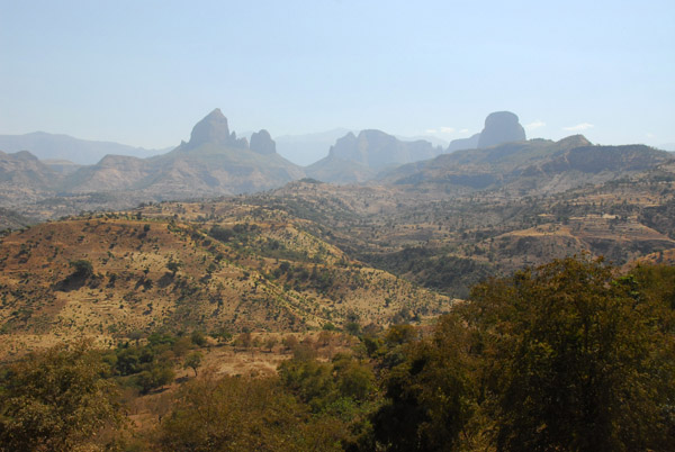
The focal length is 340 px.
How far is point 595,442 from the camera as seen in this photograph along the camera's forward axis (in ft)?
40.7

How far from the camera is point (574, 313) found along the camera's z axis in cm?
1363

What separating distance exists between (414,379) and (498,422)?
6.84m

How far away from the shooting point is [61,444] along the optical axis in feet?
58.2

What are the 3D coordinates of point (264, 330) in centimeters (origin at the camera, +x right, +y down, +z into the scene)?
(-1511, 2166, 7169)

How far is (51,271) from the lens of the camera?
256 ft

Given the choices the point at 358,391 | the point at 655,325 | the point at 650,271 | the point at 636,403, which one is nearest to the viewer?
the point at 636,403

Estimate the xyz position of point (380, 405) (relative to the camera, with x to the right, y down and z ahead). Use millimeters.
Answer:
(3193, 13230, 25391)

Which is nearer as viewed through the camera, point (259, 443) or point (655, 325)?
point (655, 325)

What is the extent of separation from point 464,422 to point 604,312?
959 cm

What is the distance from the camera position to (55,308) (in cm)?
6775

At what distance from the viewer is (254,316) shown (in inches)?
3059

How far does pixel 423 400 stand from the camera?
19.6 meters

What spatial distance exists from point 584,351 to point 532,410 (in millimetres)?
3147

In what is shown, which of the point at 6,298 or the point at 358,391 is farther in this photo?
the point at 6,298

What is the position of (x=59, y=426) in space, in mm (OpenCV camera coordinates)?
(-14086, 10159, 17422)

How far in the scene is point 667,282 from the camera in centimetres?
3541

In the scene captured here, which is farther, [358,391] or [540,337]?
[358,391]

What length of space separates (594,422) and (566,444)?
138 cm

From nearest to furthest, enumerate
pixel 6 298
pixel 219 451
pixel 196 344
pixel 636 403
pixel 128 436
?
1. pixel 636 403
2. pixel 219 451
3. pixel 128 436
4. pixel 196 344
5. pixel 6 298

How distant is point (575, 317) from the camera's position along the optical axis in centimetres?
1355

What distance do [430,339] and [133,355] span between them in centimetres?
4600

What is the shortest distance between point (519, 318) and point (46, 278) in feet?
307
